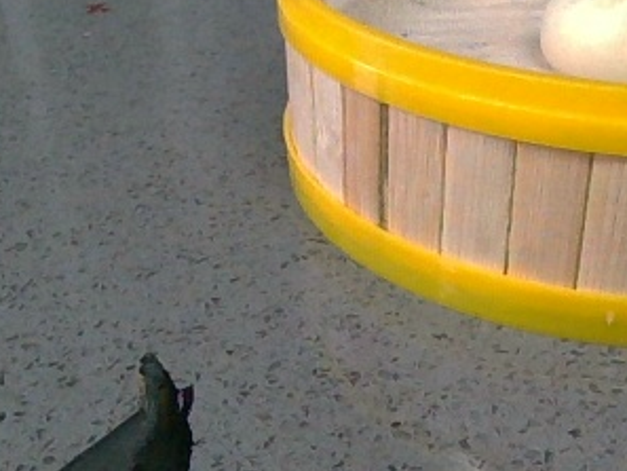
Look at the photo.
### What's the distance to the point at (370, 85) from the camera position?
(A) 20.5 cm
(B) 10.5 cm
A

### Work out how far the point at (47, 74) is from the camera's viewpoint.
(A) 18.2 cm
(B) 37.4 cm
B

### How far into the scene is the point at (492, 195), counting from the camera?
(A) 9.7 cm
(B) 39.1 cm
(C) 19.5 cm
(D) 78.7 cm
C

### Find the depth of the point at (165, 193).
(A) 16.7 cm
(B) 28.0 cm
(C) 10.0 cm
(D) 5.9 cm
B

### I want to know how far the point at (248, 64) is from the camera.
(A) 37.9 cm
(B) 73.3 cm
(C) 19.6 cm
A

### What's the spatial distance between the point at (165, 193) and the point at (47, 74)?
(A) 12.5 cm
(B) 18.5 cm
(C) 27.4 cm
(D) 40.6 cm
A

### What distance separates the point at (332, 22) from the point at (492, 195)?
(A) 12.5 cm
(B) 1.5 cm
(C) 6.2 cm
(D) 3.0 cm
C

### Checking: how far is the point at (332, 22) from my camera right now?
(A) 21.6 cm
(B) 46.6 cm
A

